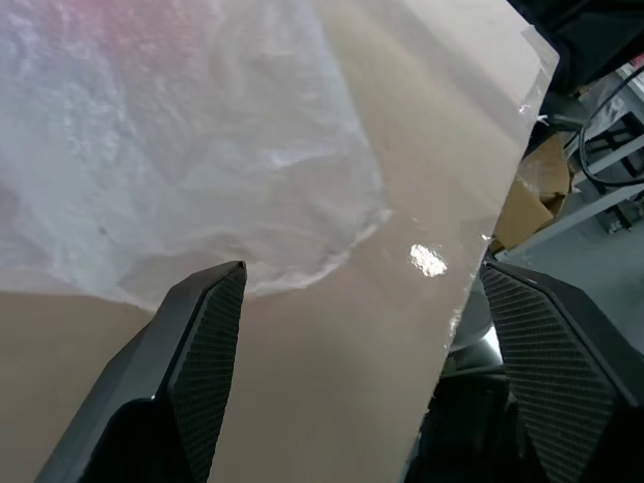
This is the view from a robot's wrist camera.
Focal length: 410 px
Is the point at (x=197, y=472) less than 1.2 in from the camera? No
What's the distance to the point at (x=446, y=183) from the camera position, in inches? 8.0 in
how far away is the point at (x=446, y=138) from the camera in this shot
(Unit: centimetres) 22.9 cm
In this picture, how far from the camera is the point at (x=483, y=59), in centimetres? 33.5 cm
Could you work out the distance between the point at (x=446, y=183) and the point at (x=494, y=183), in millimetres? 49 mm
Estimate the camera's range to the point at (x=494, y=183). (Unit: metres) 0.234 m
